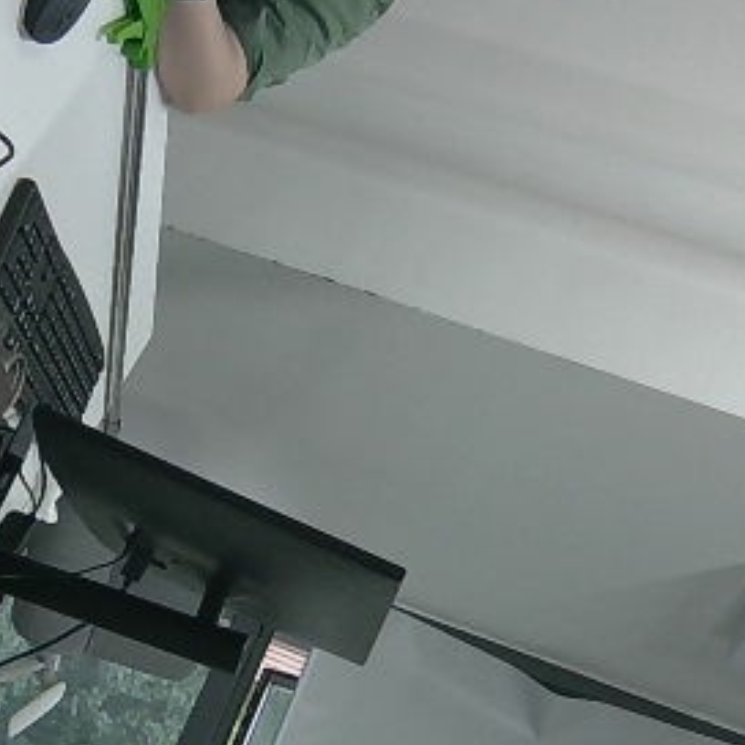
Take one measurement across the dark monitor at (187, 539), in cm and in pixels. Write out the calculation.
True size ≈ 30.9 cm
Opposite edges: (61, 483), (379, 626)
Size in pixels = sqrt((379 - 61)^2 + (626 - 483)^2) = 349 px
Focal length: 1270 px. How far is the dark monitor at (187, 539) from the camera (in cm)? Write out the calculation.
Distance = focal length * true size / size in pixels = 1270 * 30.9 / 349 = 112.4 cm
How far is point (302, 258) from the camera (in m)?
2.380
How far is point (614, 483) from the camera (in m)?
2.466
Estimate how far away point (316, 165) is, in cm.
251.8
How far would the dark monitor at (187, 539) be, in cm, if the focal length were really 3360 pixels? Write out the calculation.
Distance = focal length * true size / size in pixels = 3360 * 30.9 / 349 = 297.5 cm
